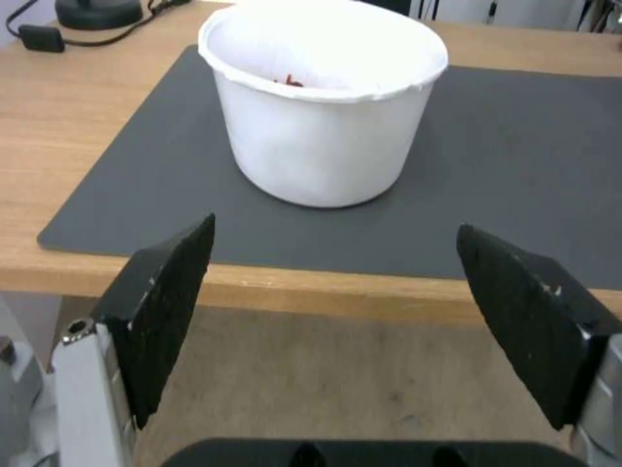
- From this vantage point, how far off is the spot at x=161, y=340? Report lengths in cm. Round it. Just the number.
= 9
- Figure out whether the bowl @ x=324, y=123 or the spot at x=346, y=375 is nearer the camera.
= bowl @ x=324, y=123
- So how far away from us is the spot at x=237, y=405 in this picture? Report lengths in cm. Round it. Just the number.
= 99
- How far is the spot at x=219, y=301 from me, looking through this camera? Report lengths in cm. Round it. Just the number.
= 25
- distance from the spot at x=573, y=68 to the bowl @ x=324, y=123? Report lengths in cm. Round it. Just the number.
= 63
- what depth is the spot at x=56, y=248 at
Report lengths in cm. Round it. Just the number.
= 24
